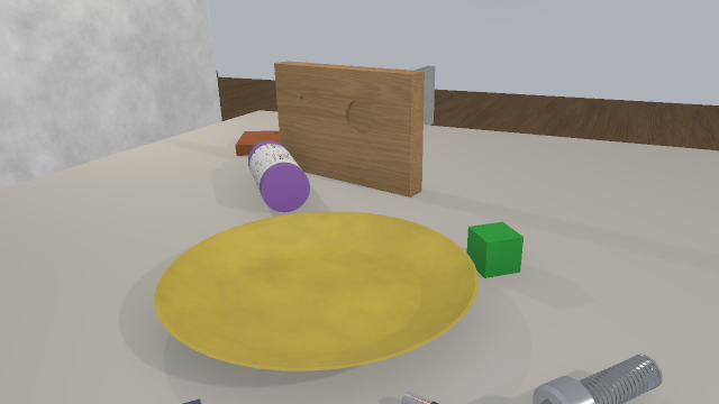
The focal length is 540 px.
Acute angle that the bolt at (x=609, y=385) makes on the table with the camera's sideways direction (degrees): 27
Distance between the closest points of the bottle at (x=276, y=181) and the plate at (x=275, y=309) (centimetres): 6.4
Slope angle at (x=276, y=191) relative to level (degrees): 90
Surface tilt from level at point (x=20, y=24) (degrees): 90
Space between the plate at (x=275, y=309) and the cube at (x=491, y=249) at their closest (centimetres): 1.5
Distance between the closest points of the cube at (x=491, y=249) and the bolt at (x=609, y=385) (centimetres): 14.2
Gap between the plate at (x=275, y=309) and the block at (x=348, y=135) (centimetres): 11.6
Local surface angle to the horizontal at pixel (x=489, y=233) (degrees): 1
